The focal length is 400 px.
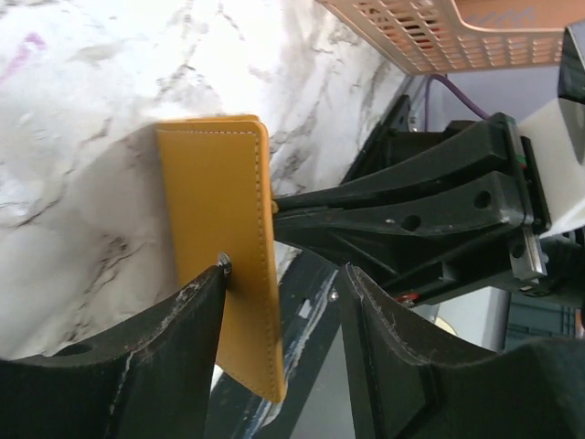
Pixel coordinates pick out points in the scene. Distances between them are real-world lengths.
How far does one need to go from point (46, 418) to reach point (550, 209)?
182 mm

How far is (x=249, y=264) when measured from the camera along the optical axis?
141 millimetres

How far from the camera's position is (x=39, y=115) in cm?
13.9

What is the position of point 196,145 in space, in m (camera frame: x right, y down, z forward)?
(-0.036, -0.028, 0.151)

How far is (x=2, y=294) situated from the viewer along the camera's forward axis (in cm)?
13.5

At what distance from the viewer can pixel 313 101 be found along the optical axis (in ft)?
1.00

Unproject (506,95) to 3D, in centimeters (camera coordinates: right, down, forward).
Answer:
(29.0, -16.7, 52.5)

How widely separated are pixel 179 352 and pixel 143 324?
1.0cm

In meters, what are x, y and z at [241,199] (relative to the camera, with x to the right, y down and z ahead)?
(-0.017, -0.007, 0.136)

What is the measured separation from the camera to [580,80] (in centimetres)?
13.6

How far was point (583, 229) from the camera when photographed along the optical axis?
0.21 m

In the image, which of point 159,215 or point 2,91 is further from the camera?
point 159,215

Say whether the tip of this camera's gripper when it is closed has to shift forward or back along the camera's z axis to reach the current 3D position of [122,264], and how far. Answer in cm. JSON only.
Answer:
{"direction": "forward", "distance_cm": 2.5}

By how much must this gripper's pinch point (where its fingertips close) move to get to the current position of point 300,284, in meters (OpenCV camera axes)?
(0.010, 0.032, 0.171)

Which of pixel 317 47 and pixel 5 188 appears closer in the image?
pixel 5 188

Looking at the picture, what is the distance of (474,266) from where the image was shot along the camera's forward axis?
192 millimetres

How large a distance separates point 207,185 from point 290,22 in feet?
0.55

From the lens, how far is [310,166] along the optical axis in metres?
0.31

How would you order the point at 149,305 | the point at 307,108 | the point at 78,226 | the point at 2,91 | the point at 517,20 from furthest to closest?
the point at 517,20, the point at 307,108, the point at 149,305, the point at 78,226, the point at 2,91

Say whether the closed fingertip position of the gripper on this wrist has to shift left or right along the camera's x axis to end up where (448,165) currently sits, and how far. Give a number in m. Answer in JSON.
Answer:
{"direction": "right", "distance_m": 0.075}

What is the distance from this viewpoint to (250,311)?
0.480 ft

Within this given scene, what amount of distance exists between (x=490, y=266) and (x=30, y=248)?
0.19m

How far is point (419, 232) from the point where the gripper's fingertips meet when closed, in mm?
69

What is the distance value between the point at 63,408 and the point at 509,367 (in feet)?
0.17

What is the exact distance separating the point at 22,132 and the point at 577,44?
194 millimetres

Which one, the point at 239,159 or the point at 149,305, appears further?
the point at 149,305

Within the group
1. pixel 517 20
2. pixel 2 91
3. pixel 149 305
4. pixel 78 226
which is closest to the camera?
pixel 2 91
